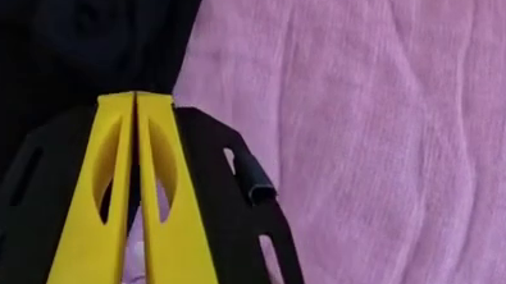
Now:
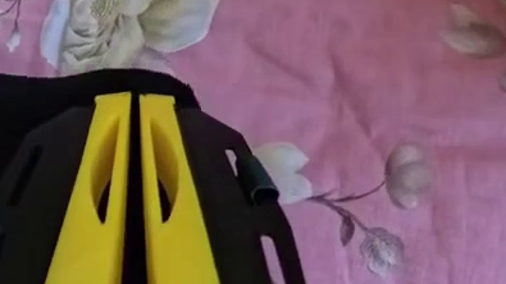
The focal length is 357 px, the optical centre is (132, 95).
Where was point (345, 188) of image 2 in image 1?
out of view
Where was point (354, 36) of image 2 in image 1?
out of view
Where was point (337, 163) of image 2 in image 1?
out of view
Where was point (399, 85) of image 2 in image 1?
out of view
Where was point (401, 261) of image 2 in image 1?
out of view
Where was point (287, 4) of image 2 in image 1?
out of view
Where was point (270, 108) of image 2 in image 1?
out of view
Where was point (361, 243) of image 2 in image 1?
out of view
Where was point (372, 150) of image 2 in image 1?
out of view
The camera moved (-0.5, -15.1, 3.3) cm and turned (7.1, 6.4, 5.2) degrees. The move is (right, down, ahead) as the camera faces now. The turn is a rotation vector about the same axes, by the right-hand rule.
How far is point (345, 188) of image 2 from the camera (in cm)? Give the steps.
In image 1: out of view, so can't triangulate
Estimated depth ~ 18.0 cm
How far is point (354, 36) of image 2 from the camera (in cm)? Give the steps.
In image 1: out of view, so can't triangulate
Estimated depth ~ 20.8 cm
